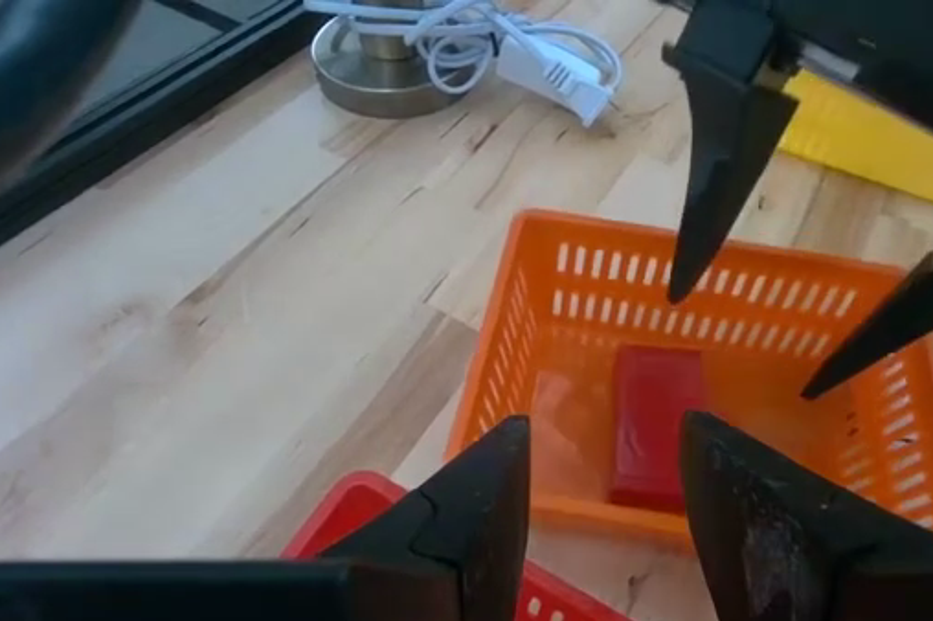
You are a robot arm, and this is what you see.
(1) Which side of the jaws is the orange basket located at x=779, y=302 on in the picture, left or right?
Solution: Right.
(2) Would the gripper be moving away from the red block located at x=656, y=373 if it traveled left? Answer yes or no.
Solution: Yes.
